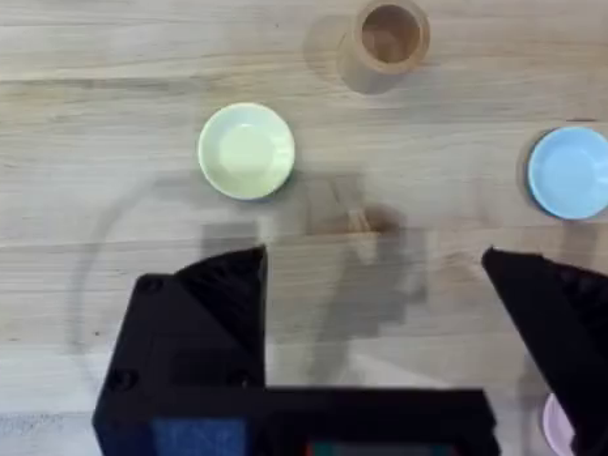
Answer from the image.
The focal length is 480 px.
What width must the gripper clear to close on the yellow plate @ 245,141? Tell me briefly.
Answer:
3.1 in wide.
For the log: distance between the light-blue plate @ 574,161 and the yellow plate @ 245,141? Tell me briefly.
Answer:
Around 11.2 in.
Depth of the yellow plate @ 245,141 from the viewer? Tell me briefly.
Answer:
It's roughly 15.7 in from the lens.
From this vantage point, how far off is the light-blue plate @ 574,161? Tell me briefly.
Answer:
The light-blue plate @ 574,161 sits about 16.2 in away.
